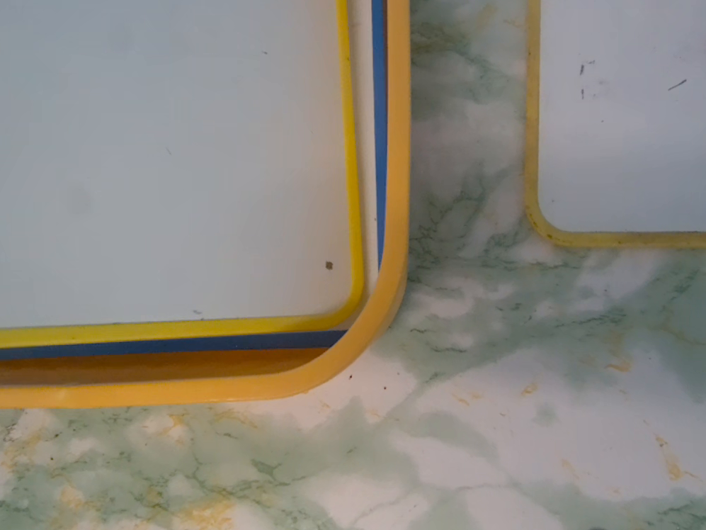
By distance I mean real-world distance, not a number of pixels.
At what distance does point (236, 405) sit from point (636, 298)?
0.189 m

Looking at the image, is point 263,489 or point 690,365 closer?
point 690,365

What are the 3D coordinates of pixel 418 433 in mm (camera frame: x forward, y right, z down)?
(210, 30, 71)

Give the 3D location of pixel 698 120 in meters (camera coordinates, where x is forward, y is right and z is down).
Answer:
(0.203, 0.150, -0.058)

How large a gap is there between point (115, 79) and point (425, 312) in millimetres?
158

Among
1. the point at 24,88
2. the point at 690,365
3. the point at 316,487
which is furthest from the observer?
the point at 316,487

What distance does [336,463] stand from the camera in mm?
217

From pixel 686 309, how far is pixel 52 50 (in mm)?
250

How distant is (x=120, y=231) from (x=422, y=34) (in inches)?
6.65

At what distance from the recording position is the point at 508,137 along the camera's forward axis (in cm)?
22.4

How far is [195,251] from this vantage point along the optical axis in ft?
0.642

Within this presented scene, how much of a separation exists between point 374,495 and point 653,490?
114 millimetres

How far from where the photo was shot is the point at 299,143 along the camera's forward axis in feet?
0.637

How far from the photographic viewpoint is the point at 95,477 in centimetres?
24.9

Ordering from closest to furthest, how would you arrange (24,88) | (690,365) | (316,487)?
1. (24,88)
2. (690,365)
3. (316,487)

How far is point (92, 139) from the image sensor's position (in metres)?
0.181

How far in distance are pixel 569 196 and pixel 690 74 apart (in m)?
0.071

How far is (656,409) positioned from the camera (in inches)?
7.36

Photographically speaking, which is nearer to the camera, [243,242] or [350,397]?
[243,242]

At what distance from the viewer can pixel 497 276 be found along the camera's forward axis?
0.701 ft

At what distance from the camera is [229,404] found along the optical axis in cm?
23.6

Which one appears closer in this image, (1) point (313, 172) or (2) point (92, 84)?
(2) point (92, 84)

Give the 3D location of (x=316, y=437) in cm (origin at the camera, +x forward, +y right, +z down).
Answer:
(22.2, -1.6, 7.6)
